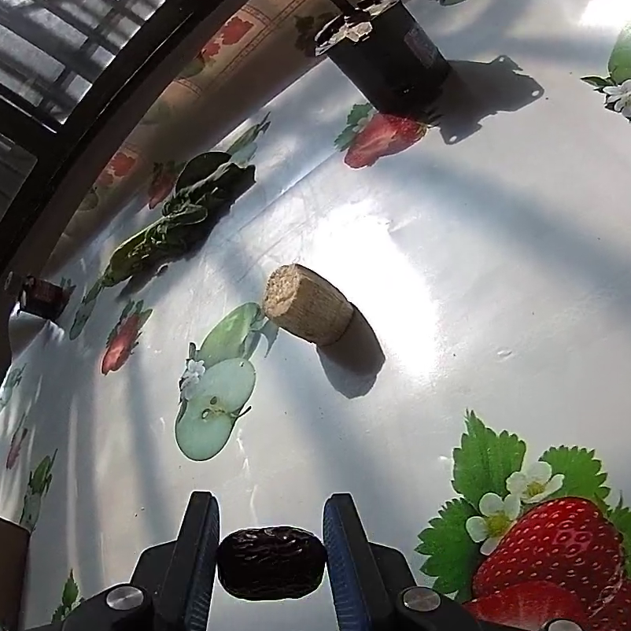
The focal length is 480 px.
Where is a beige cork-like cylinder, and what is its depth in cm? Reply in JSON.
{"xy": [301, 300], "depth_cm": 18.4}
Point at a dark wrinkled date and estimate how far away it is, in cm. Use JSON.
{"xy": [271, 563], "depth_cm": 11.5}
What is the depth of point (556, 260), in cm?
13.6
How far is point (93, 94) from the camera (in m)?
1.159
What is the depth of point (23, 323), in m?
0.754
